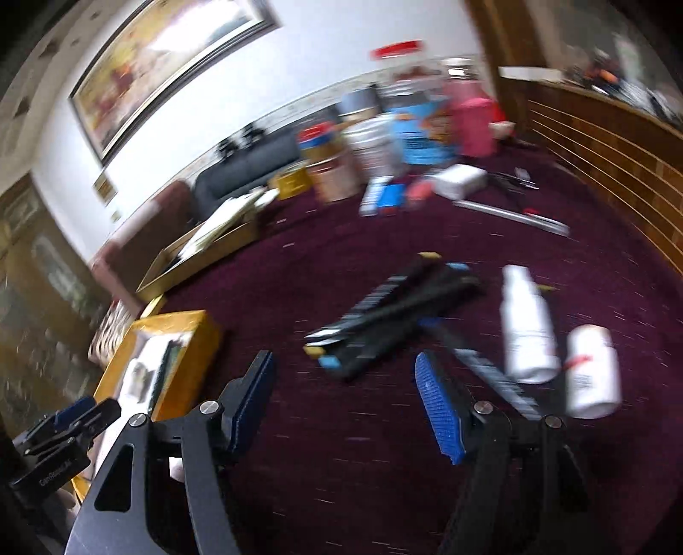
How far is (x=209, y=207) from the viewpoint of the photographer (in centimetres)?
150.9

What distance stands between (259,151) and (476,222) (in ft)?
4.79

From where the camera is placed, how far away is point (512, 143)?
34.1cm

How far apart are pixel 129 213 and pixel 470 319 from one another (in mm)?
2727

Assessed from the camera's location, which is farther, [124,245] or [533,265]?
[124,245]

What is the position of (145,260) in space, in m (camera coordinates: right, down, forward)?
(-1.150, -0.167, 1.203)

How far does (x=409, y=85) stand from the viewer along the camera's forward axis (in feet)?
0.97

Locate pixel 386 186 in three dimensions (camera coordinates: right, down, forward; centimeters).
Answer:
(6.8, -15.9, 38.3)

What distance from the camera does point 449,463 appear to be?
0.13 m

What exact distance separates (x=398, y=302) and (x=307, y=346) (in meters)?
0.09

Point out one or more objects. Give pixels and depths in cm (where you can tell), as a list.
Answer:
- white spray bottle (527,325): 14.3 cm
- squat white jar (591,372)

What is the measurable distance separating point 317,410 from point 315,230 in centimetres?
27.7

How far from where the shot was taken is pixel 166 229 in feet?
4.52

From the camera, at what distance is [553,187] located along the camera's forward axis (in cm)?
24.4

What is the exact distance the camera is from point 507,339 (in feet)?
0.55

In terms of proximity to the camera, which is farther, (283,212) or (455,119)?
(283,212)

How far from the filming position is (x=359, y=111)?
44.0cm

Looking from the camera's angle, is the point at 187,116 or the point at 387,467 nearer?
the point at 387,467
